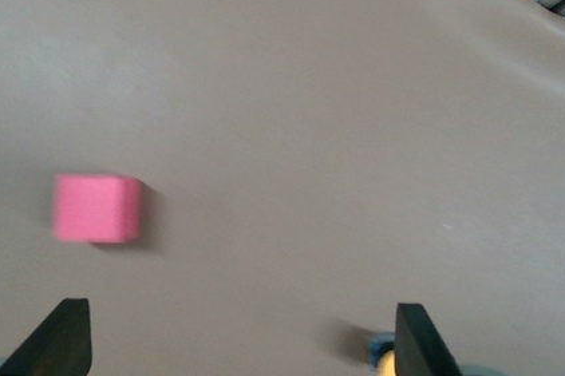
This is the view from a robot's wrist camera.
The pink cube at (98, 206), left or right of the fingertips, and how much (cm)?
left: 15.3
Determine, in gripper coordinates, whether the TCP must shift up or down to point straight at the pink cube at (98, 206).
down
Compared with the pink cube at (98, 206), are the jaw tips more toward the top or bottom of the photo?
bottom
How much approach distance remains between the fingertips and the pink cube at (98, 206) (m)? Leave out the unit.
0.309
